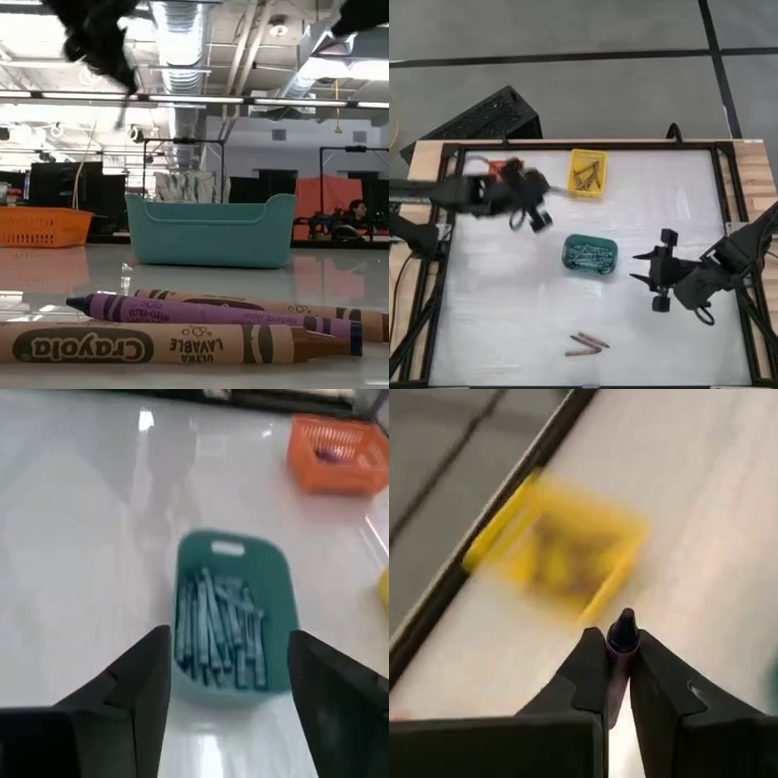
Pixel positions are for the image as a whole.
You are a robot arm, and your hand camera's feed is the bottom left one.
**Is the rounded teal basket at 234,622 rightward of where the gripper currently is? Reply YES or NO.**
YES.

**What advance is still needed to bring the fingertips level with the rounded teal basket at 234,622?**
8.1 inches.

